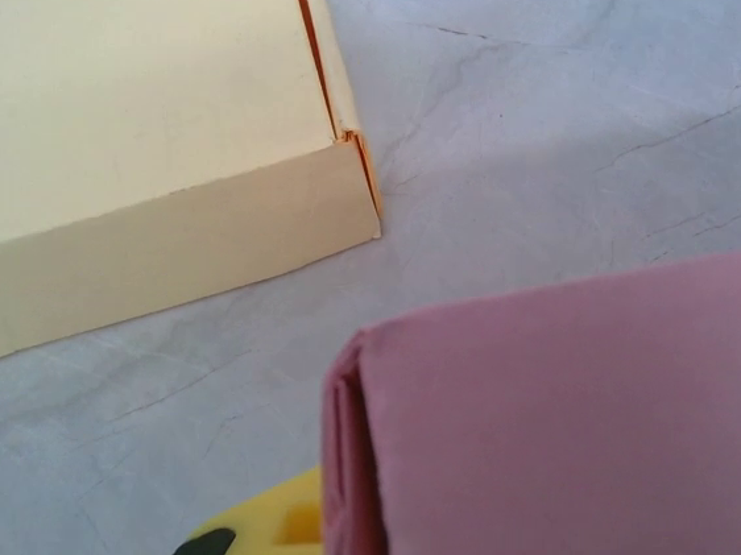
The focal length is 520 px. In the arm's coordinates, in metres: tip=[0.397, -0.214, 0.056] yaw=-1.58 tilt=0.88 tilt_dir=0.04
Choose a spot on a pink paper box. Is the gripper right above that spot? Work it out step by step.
Pink paper box: pixel (619, 434)
Where the gripper would land: (417, 473)
Offset right in the picture ≈ 0.023 m
Offset up in the picture ≈ 0.000 m
Picture right, in the arm's axes = (cos(yaw), sin(yaw)) = (cos(-1.58), sin(-1.58)) = (-0.009, -1.000)
Picture up, in the arm's axes = (-sin(yaw), cos(yaw)) = (1.000, -0.009)
Move = offset right · picture right + offset up · picture up = 0.023 · (-0.009, -1.000) + 0.000 · (1.000, -0.009) = (0.000, -0.023) m
Target = tip + move = (0.397, -0.214) + (0.000, -0.023) = (0.397, -0.237) m
Distance to move = √(0.000² + (-0.023)²) = 0.023 m
Lined up (within 0.02 m)? 0.023 ≥ 0.02, so no
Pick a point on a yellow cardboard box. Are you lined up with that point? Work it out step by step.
Yellow cardboard box: pixel (157, 104)
Where the gripper would land: (417, 473)
Offset right in the picture ≈ -0.063 m
Offset up in the picture ≈ 0.085 m
Picture right, in the arm's axes = (cos(yaw), sin(yaw)) = (cos(-1.58), sin(-1.58)) = (-0.009, -1.000)
Picture up, in the arm's axes = (-sin(yaw), cos(yaw)) = (1.000, -0.009)
Move = offset right · picture right + offset up · picture up = -0.063 · (-0.009, -1.000) + 0.085 · (1.000, -0.009) = (0.086, 0.062) m
Target = tip + move = (0.397, -0.214) + (0.086, 0.062) = (0.483, -0.152) m
Distance to move = √(0.086² + 0.062²) = 0.106 m
Lined up (within 0.02 m)? 0.106 ≥ 0.02, so no
